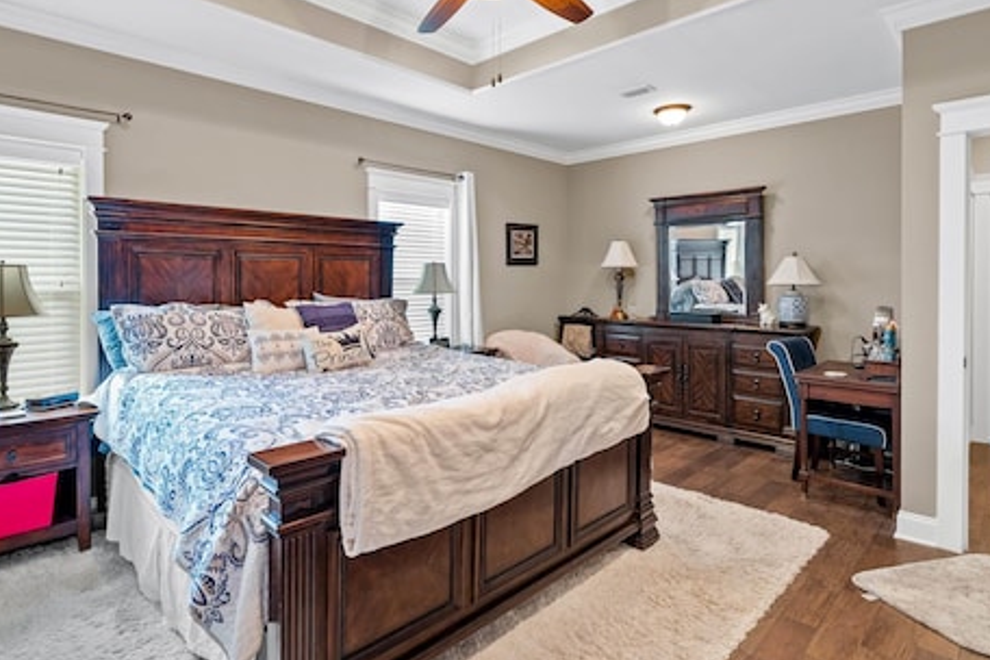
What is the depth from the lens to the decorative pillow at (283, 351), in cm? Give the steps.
Edges: (247, 337), (318, 336)
True span across the line of sight ~ 38.9 cm
Span in the image = sqrt((318 - 247)**2 + (337 - 336)**2) = 71 px
Focal length ~ 580 px
Depth = focal length * true span / span in the image = 580 * 38.9 / 71 = 317.8 cm
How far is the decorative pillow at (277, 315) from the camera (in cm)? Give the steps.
Edges: (244, 314), (301, 318)
True span across the line of sight ~ 33.6 cm
Span in the image = sqrt((301 - 244)**2 + (318 - 314)**2) = 57 px
Depth = focal length * true span / span in the image = 580 * 33.6 / 57 = 341.9 cm
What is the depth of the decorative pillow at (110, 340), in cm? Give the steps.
Edges: (101, 309), (118, 370)
True span across the line of sight ~ 34.9 cm
Span in the image = sqrt((118 - 101)**2 + (370 - 309)**2) = 63 px
Depth = focal length * true span / span in the image = 580 * 34.9 / 63 = 321.3 cm
